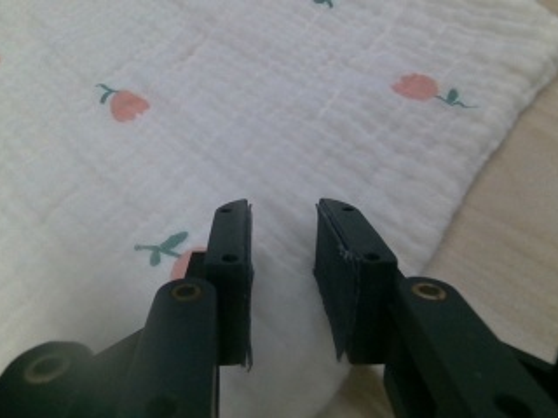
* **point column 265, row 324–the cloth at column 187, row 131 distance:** 7.4 centimeters
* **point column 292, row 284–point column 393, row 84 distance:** 8.8 centimeters
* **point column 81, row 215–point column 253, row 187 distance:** 5.5 centimeters
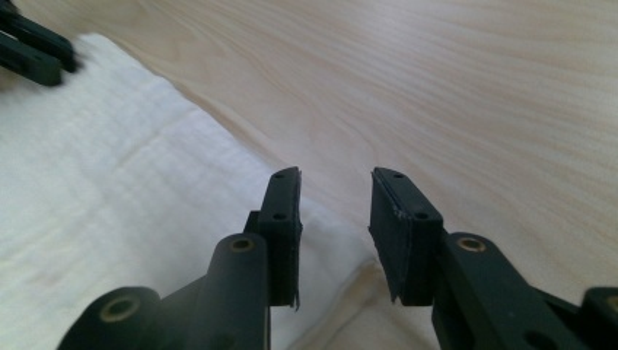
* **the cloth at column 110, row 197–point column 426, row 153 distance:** 16.0 centimeters
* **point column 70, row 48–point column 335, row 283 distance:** 25.3 centimeters
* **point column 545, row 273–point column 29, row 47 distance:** 31.1 centimeters
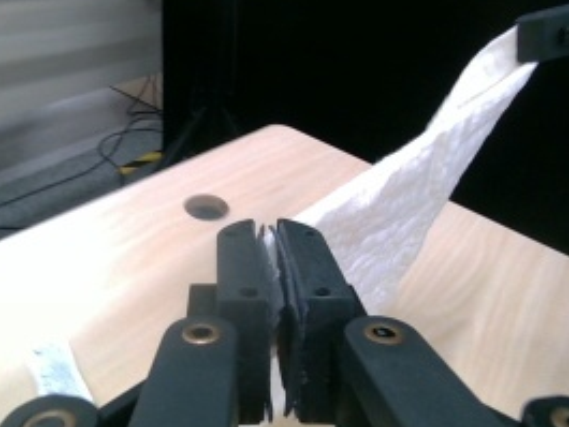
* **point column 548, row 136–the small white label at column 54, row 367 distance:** 94.4 centimeters
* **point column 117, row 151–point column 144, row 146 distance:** 12.0 centimeters
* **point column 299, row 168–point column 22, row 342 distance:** 39.4 centimeters
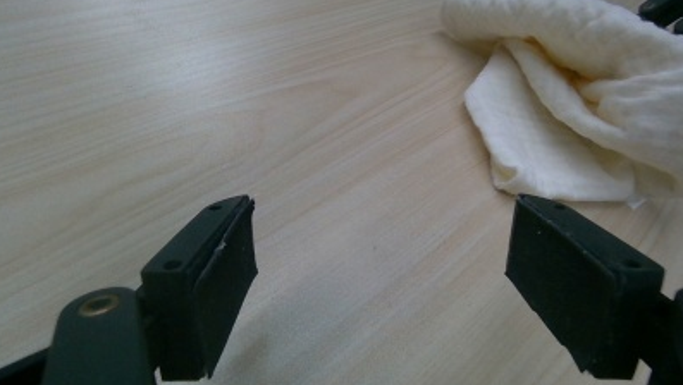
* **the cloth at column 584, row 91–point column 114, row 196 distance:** 24.2 centimeters
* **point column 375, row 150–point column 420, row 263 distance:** 6.4 centimeters
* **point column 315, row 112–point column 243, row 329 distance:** 11.6 centimeters
